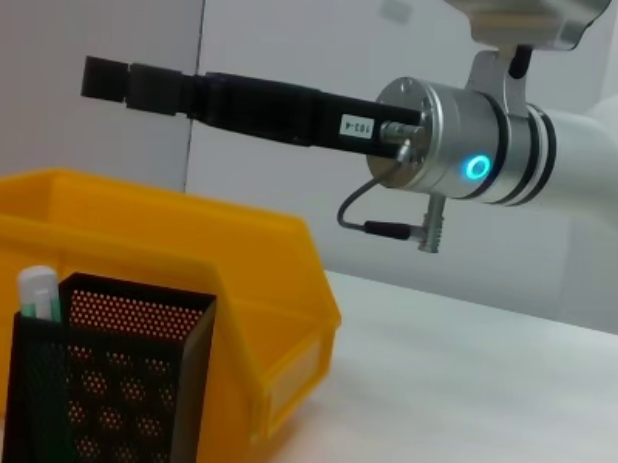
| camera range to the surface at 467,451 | 58cm |
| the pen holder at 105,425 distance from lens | 40cm |
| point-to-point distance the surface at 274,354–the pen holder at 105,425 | 21cm |
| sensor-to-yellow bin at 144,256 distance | 48cm |
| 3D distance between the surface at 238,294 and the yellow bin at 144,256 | 14cm |
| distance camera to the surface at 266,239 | 60cm |
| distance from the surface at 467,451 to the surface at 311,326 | 12cm |
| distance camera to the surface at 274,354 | 60cm |
